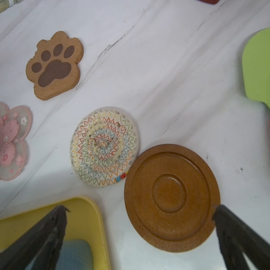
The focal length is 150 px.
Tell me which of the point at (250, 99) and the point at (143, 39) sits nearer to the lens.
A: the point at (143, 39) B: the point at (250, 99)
B
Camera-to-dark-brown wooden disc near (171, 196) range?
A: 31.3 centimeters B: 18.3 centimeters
B
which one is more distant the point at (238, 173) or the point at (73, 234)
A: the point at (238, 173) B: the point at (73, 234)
B
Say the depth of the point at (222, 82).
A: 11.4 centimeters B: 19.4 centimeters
B
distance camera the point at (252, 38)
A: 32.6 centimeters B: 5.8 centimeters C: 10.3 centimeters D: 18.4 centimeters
D
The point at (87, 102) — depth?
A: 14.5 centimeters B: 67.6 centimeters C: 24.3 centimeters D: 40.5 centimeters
C
